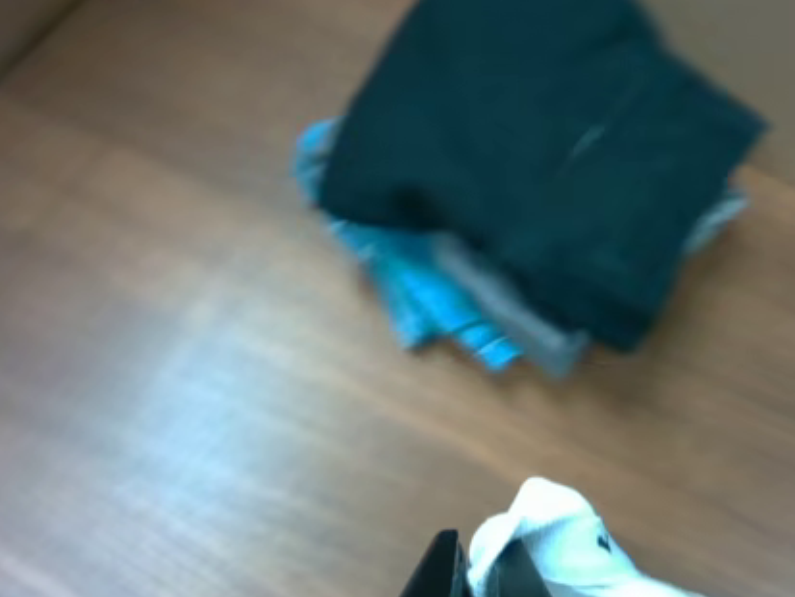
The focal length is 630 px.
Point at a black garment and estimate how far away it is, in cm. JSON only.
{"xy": [539, 137], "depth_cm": 41.2}
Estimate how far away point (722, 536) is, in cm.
47.2
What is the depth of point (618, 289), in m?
0.379
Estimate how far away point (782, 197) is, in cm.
59.5
